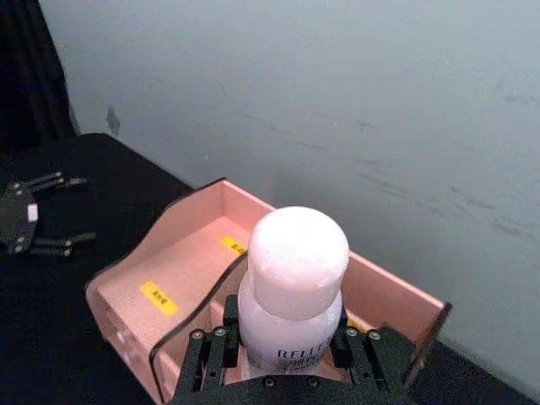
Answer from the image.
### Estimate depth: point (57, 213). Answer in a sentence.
Point (57, 213) lies at roughly 55.5 centimetres from the camera.

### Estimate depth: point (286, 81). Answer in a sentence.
Point (286, 81) lies at roughly 39.9 centimetres from the camera.

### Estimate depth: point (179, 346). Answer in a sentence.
Point (179, 346) lies at roughly 28.8 centimetres from the camera.

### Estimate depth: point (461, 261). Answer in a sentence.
Point (461, 261) lies at roughly 34.5 centimetres from the camera.

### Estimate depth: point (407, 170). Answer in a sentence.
Point (407, 170) lies at roughly 34.4 centimetres from the camera.

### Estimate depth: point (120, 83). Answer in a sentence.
Point (120, 83) lies at roughly 67.8 centimetres from the camera.

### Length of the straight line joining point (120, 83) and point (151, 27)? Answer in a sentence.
The direct distance between point (120, 83) and point (151, 27) works out to 18.9 centimetres.

